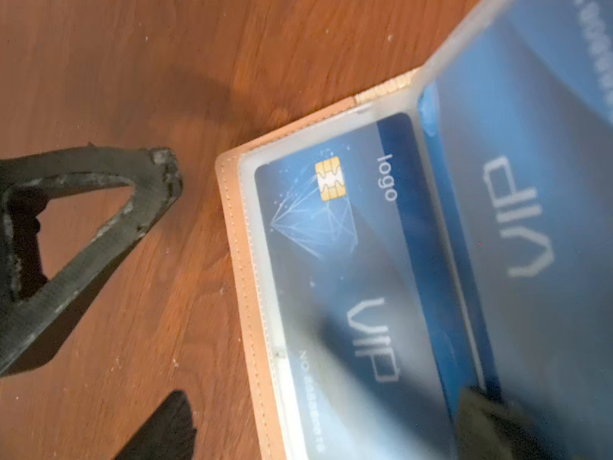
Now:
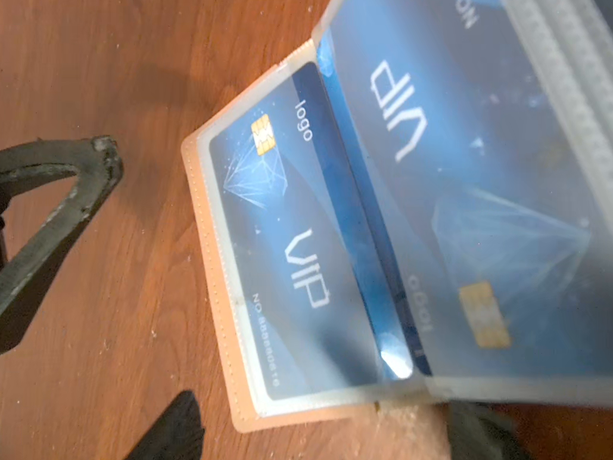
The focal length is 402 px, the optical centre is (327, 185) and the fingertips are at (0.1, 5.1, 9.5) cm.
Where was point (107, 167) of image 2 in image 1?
[166, 183]
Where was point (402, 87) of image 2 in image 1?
[525, 199]
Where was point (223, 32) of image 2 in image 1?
[277, 45]
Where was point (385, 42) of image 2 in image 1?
[508, 133]
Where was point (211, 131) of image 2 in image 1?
[258, 157]
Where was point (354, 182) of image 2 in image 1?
[449, 268]
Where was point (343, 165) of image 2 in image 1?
[434, 241]
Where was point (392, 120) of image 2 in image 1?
[507, 228]
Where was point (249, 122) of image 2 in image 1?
[312, 160]
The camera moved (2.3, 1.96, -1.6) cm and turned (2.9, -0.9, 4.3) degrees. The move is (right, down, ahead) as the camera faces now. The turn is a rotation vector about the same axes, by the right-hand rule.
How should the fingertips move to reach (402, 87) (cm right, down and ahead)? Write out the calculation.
Same point in image 1: (525, 199)
Lens distortion: small
Without the rotation = (525, 199) rotated by (-2.9, 0.9, -4.3) degrees = (535, 204)
Parallax in x = 535 - 402 = 133 px
Pixels from centre = 535 - 327 = 208 px
Depth = (focal length × move right - pixels from centre × move ahead) / parallax = (402 × 2.3 - 208 × (-1.6)) / 133 = (924.6 - (-332.8)) / 133 = 1257.4 / 133 = 9.5 cm
Right of the camera = (x - centre x) × depth / focal length = (402 - 327) × 9.5 / 402 = 1.8 cm
Down from the camera = (y - centre y) × depth / focal length = (87 - 185) × 9.5 / 402 = -2.3 cm
From the fingertips = (right, down, depth) - fingertips = (1.8, -2.3, 9.5) - (0.1, 5.1, 9.5) = (1.7, -7.4, 0.0) cm
Would the fingertips close on that exact spot? no
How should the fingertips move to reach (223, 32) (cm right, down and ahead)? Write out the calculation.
Same point in image 1: (277, 45)
Lens distortion: small
Without the rotation = (277, 45) rotated by (-2.9, 0.9, -4.3) degrees = (275, 71)
Parallax in x = 275 - 223 = 52 px
Pixels from centre = 275 - 327 = -52 px
Depth = (focal length × move right - pixels from centre × move ahead) / parallax = (402 × 2.3 - (-52) × (-1.6)) / 52 = (924.6 - 83.2) / 52 = 841.4 / 52 = 16.2 cm
Right of the camera ≈ -4.2 cm
Down from the camera ≈ -5.8 cm
From the fingertips = (right, down, depth) - fingertips = (-4.2, -5.8, 16.2) - (0.1, 5.1, 9.5) = (-4.3, -10.9, 6.7) cm
Would the fingertips close on that exact spot? no
